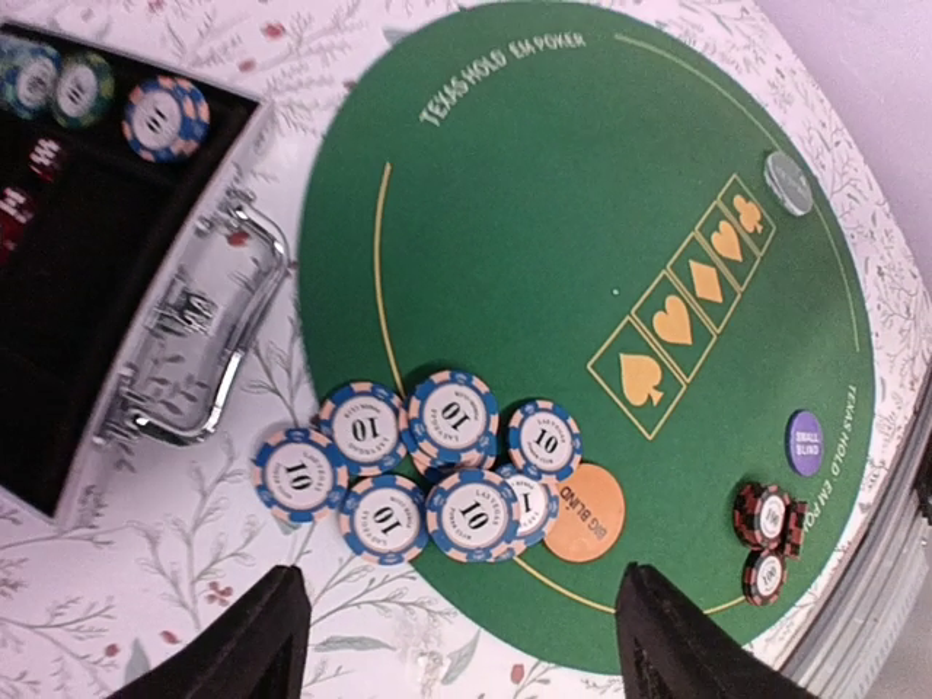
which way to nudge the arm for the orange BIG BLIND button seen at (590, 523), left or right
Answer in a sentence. To grasp the orange BIG BLIND button seen at (590, 523), the jaws have to slide right.
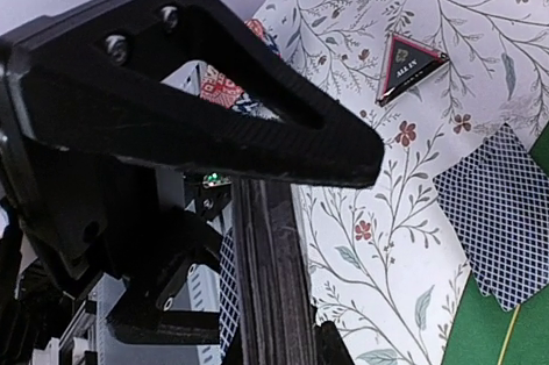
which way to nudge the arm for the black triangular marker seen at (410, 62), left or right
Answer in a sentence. To grasp the black triangular marker seen at (410, 62), the jaws have to slide right.
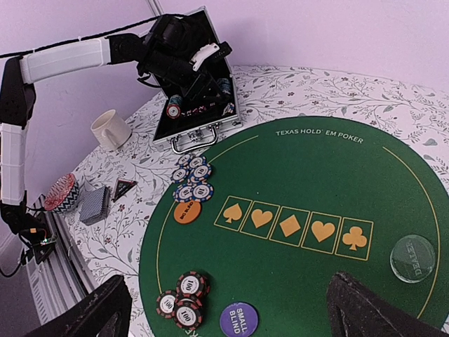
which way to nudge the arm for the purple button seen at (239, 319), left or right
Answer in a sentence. To grasp the purple button seen at (239, 319), the jaws have to slide right.
